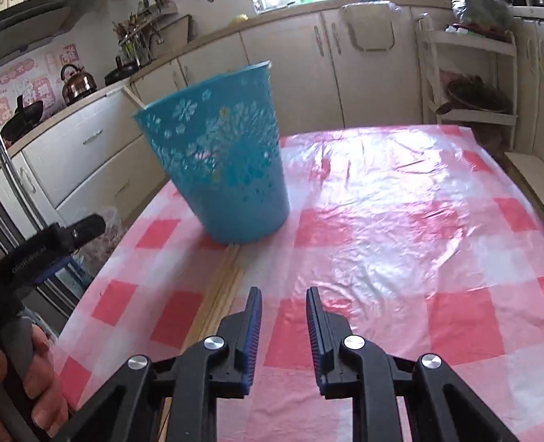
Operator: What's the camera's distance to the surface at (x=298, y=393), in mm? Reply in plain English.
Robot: The surface at (x=298, y=393) is at a depth of 129 mm.
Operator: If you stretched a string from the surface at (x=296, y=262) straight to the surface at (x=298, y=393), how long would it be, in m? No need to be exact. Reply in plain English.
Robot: The distance from the surface at (x=296, y=262) to the surface at (x=298, y=393) is 0.11 m.
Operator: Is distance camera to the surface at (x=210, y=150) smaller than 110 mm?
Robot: No
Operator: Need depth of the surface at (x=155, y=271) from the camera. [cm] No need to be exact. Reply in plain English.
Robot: The distance between the lens and the surface at (x=155, y=271) is 26 cm.
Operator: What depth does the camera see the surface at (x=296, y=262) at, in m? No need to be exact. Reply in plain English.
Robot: Relative to the camera, the surface at (x=296, y=262) sits at a depth of 0.22 m.
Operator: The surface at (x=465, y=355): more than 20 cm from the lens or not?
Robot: No
